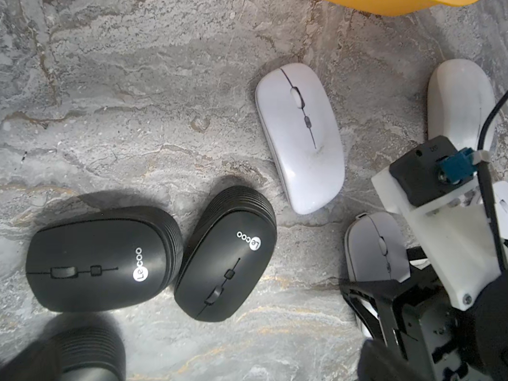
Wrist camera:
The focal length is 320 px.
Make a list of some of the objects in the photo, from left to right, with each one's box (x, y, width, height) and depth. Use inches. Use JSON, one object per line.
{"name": "black computer mouse", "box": [25, 207, 158, 105], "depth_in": 7.7}
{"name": "black computer mouse", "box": [174, 185, 103, 137], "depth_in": 8.7}

